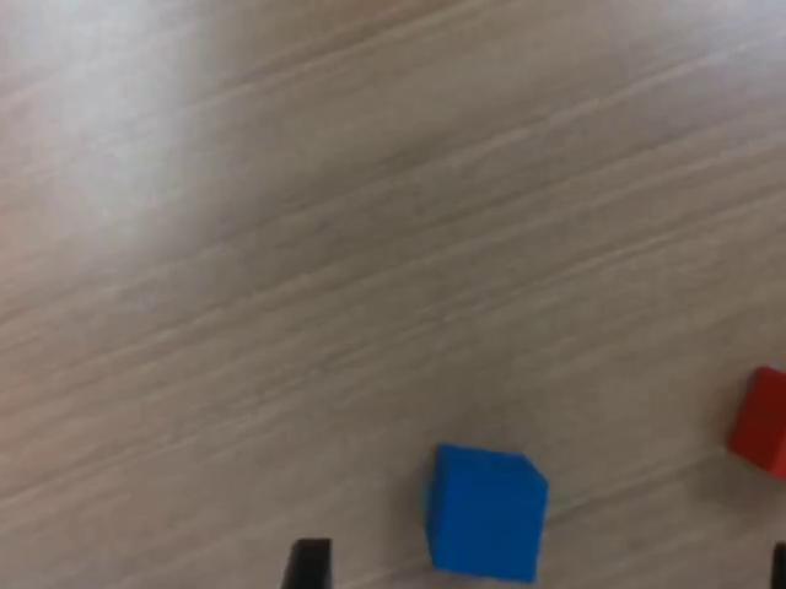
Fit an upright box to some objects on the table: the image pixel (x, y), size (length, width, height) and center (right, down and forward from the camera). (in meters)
1. blue cube: [486, 513], [0.026, 0.025, 0.032], [0.023, 0.055, 0.197] m

